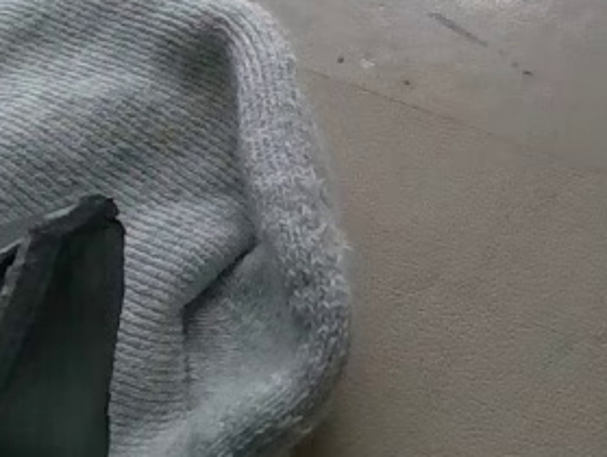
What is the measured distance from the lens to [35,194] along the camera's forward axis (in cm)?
11.3

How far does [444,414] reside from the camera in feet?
0.386

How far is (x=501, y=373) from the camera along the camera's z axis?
119mm

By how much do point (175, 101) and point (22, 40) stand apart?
0.086 ft

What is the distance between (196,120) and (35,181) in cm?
2.3

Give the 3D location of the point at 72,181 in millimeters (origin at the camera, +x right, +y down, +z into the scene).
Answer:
(-31, -6, 115)

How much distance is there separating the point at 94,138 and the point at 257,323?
0.111 ft

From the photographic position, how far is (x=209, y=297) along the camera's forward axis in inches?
4.49

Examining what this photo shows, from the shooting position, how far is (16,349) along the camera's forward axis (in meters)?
0.070

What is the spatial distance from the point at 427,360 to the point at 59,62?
67 millimetres

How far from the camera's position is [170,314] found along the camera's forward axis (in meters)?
0.110

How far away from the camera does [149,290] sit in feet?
0.360

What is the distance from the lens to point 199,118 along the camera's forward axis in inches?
4.71

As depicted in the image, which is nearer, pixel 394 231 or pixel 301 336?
pixel 301 336

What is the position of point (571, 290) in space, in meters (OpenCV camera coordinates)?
(0.038, 0.009, 0.123)

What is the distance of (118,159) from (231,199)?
0.016 m

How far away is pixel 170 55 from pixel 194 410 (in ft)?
0.160

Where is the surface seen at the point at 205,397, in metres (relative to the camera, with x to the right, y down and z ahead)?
(-0.012, 0.020, 0.106)

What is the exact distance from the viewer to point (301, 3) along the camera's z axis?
5.82 inches
